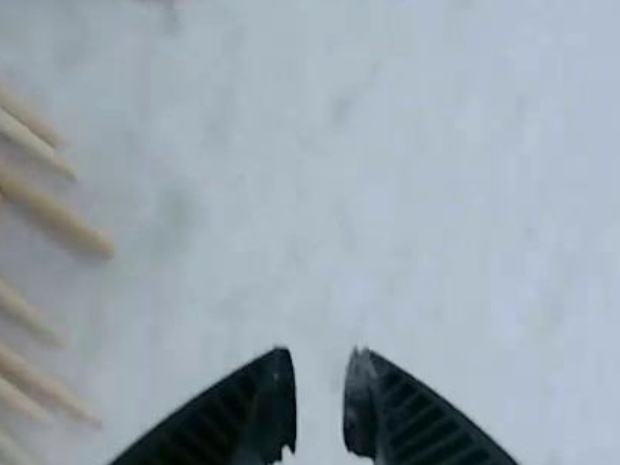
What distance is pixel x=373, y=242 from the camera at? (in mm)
Its depth is about 215 mm.
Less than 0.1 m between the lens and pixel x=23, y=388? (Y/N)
N
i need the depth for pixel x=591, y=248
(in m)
0.257 m.
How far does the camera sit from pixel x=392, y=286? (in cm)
It's about 21.4 cm away.
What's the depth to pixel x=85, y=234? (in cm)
Roughly 18.3 cm from the viewpoint.
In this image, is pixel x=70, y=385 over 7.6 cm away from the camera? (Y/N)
Y
